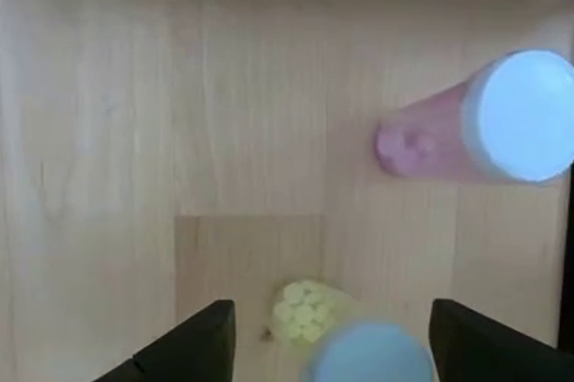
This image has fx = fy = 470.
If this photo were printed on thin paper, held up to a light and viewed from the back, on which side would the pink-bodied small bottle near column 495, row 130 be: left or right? left
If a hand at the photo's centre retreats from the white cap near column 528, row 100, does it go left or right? left
